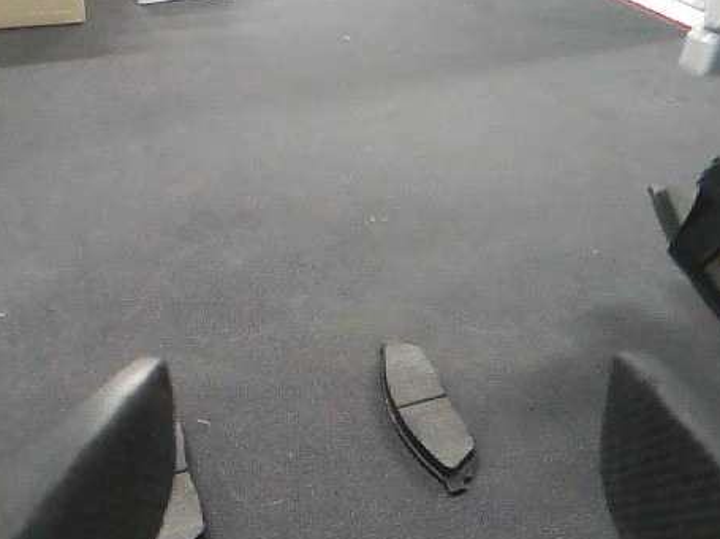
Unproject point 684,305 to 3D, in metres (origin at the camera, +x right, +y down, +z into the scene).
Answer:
(0.233, 0.026, 0.558)

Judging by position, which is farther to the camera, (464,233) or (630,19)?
(630,19)

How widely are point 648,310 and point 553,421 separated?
0.451 feet

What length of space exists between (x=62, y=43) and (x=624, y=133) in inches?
25.31

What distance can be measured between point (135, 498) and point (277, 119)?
69.4 cm

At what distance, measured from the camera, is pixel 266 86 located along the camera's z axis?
84.3 cm

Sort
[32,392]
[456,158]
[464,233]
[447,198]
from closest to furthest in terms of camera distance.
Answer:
1. [32,392]
2. [464,233]
3. [447,198]
4. [456,158]

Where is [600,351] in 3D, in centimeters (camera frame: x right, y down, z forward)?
(15.9, 5.5, 51.8)

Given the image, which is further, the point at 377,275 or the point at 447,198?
the point at 447,198

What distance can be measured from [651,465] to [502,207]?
0.561 meters

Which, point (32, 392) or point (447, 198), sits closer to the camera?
point (32, 392)

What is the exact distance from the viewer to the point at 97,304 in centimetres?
54.2

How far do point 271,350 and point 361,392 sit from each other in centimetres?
6.8

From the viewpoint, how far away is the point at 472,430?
0.463 m

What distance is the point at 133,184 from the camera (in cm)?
67.0

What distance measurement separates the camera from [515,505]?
424 millimetres

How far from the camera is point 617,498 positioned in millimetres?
120

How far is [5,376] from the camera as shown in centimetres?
48.6

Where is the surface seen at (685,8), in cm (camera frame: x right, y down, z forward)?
(46.6, -37.3, 108.0)

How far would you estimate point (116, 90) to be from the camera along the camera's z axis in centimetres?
81.7

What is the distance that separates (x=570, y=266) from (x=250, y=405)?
0.878 feet

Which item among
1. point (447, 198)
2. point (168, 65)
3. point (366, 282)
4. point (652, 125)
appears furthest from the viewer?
point (168, 65)

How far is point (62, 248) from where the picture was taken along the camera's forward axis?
23.31 inches
